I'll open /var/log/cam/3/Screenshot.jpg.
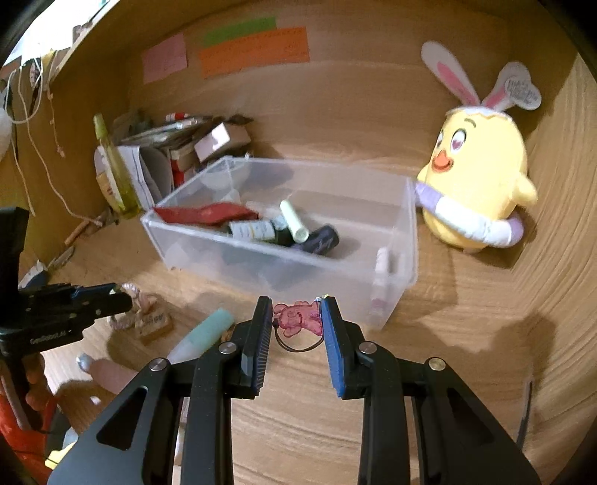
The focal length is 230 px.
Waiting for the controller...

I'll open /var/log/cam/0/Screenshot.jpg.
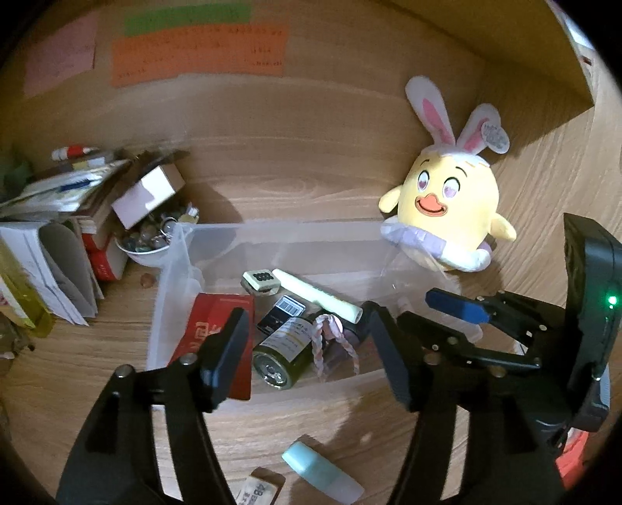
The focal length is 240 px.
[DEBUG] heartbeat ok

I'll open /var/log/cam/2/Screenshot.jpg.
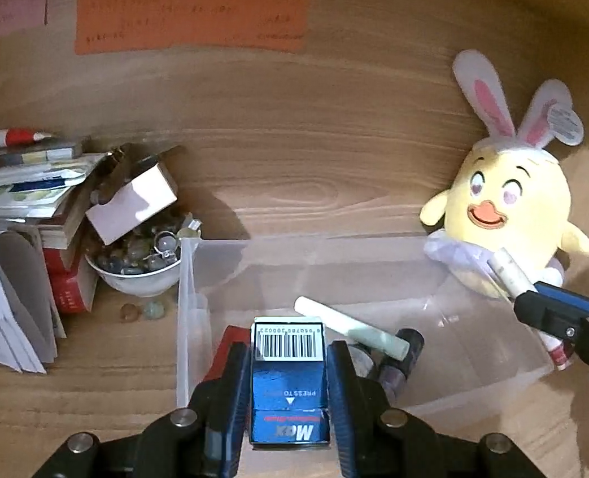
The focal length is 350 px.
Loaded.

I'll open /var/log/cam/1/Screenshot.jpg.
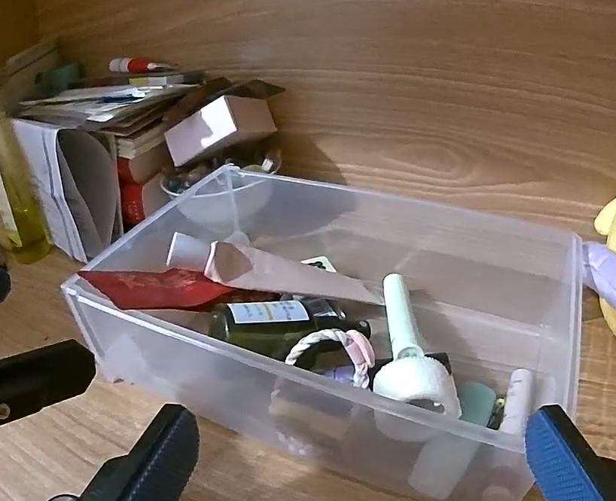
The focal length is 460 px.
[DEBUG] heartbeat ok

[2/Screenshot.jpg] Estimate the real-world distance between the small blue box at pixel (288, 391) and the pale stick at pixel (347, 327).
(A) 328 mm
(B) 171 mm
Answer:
(B)
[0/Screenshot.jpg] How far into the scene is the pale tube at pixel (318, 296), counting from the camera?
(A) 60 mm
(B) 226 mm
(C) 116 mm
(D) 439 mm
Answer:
(B)
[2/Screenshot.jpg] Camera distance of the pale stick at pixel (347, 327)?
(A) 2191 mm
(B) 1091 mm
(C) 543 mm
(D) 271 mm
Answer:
(D)
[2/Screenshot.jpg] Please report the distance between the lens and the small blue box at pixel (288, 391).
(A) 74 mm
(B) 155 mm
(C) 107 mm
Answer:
(C)
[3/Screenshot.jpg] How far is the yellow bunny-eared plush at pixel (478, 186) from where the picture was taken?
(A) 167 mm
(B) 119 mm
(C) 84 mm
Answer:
(A)
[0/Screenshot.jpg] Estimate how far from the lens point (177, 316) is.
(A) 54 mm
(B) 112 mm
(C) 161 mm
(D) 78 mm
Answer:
(C)
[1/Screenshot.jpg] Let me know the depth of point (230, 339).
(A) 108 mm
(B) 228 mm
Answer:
(B)
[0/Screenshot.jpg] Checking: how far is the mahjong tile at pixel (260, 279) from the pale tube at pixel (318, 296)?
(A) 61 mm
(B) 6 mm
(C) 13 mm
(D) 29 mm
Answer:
(A)
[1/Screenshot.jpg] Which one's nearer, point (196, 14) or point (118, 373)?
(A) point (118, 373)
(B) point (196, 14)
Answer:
(A)
